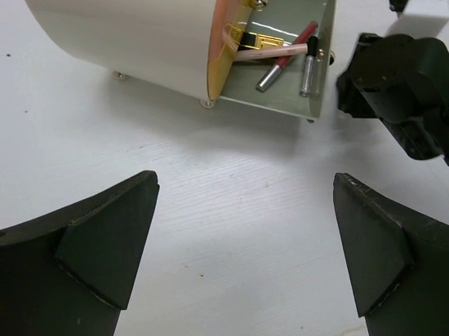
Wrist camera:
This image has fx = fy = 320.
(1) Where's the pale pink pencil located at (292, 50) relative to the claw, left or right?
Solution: Right, as far as I can tell.
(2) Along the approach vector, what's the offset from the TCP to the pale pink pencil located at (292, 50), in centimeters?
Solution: 28.3cm in the pointing direction.
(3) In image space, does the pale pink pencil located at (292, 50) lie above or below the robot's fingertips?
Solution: The pale pink pencil located at (292, 50) appears above the robot's fingertips in the photo.
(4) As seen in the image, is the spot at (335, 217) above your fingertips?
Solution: No.
